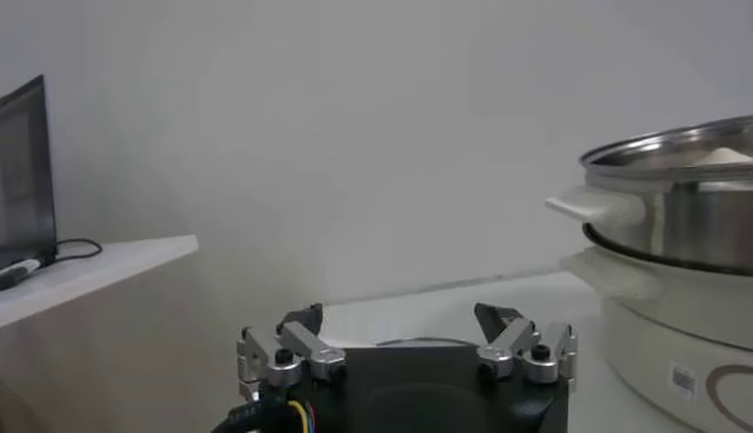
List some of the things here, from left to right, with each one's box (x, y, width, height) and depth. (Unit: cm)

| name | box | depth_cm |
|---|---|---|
| white shelf | [0, 235, 198, 92] | 36.9 |
| black laptop | [0, 75, 56, 193] | 48.7 |
| white shelf | [320, 273, 371, 160] | 35.6 |
| white electric steamer pot | [547, 116, 206, 317] | 26.9 |

